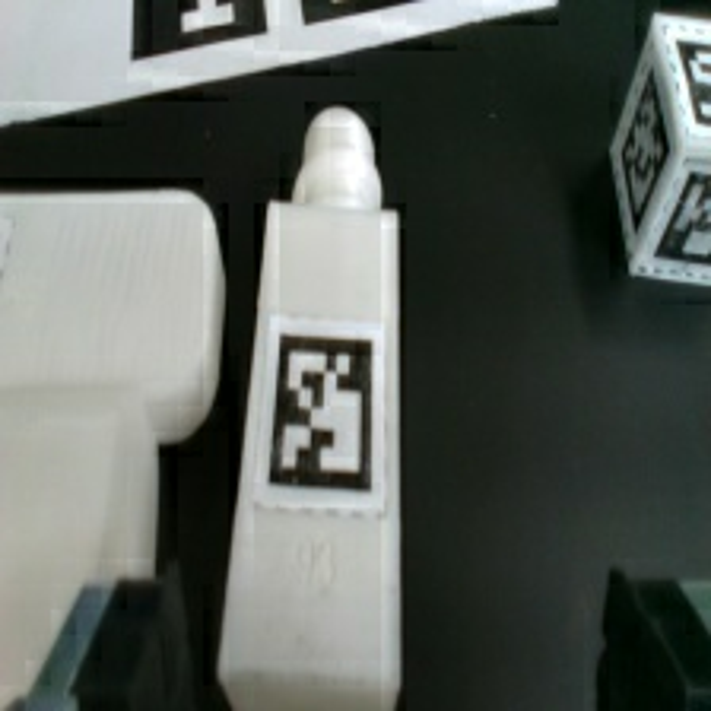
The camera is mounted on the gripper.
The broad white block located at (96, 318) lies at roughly 115 millimetres from the camera.
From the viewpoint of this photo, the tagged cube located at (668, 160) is 133 millimetres away.
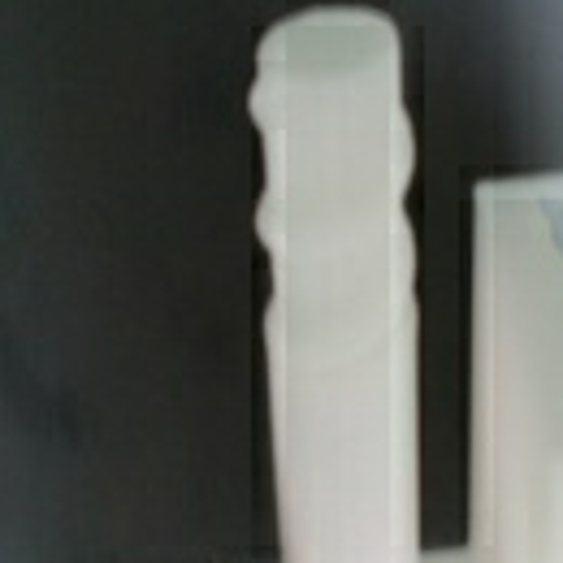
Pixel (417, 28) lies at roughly 129 millimetres from the camera.
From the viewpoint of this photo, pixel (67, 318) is 147 millimetres away.
